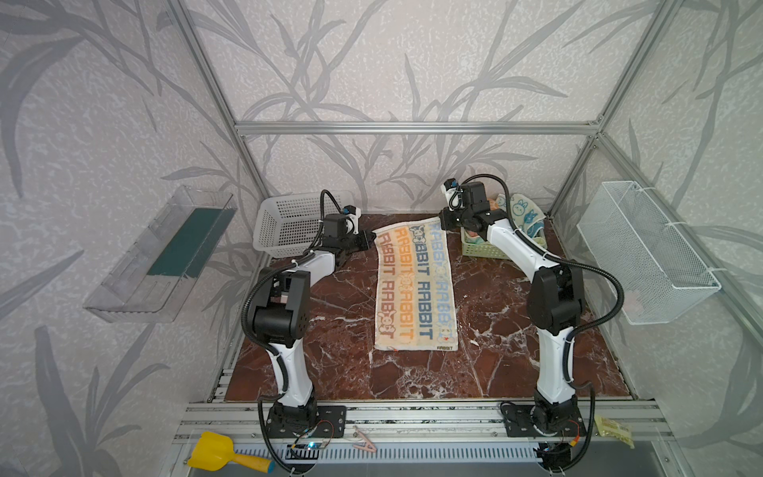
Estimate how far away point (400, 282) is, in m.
1.032
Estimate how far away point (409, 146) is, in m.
1.056
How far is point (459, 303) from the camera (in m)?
0.982
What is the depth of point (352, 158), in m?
1.087
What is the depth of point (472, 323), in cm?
93.7
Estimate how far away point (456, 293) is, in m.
1.006
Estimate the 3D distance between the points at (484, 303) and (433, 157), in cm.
55.3
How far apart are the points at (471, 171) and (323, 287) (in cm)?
70.5
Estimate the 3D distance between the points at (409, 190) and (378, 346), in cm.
62.7
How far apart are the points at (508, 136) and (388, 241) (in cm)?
56.1
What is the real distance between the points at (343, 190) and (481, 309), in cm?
70.2
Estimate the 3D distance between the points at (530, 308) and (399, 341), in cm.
43.4
